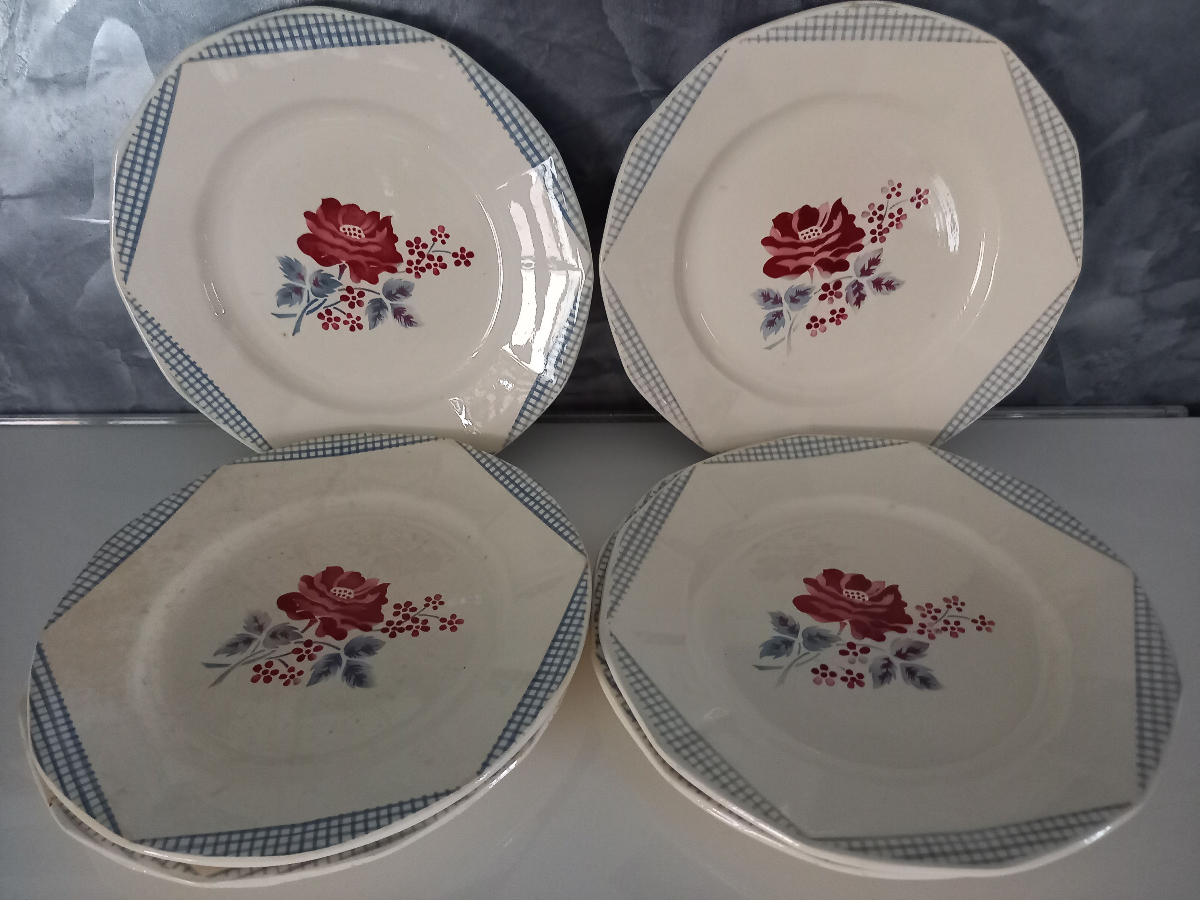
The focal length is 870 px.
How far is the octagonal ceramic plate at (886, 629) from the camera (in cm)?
38.5
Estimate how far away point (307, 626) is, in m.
0.376
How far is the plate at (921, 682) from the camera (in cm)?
38.5
